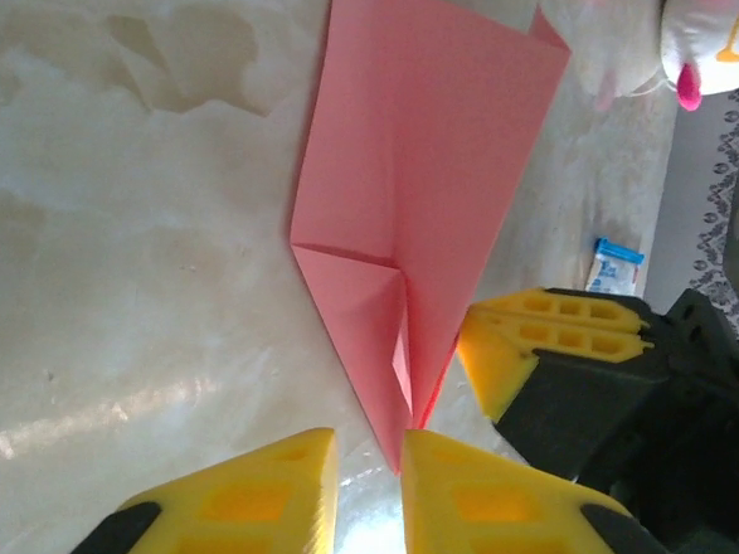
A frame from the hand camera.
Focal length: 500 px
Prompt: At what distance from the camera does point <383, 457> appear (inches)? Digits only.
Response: 9.0

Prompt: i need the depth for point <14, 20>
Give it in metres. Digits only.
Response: 0.095

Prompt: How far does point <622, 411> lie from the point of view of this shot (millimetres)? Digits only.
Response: 157

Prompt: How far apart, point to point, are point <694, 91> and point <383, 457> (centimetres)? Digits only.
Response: 40.0

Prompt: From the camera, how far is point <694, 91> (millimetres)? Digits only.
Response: 410

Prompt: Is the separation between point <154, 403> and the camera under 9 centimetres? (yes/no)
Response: no

